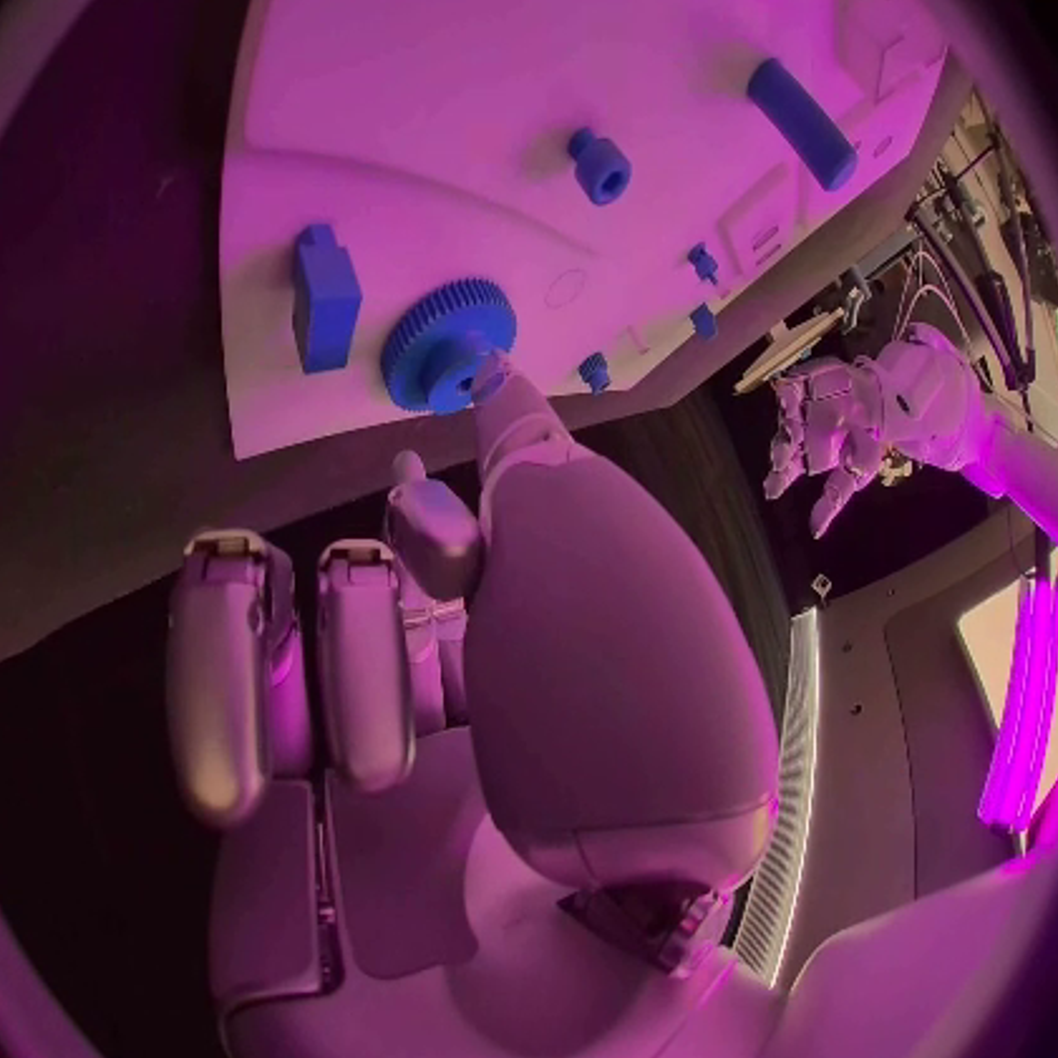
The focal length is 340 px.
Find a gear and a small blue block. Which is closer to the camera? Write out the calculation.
Gear: at (442, 346), depth ≈ 12.4 cm
Small blue block: at (323, 295), depth ≈ 6.2 cm
Depths: 6.2 < 12.4
Answer: small blue block
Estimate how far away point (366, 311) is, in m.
0.104
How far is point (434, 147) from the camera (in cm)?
6.6
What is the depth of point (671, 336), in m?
0.281
